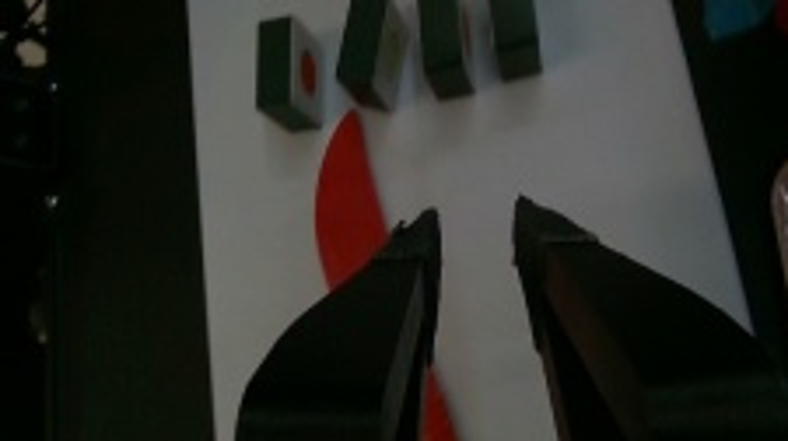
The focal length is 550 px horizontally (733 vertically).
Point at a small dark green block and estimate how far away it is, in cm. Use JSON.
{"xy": [516, 22], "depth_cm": 26.2}
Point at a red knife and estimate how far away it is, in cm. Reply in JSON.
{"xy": [351, 222], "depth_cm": 29.4}
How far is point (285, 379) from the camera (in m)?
0.075
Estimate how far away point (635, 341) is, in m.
0.080
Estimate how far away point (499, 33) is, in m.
0.263
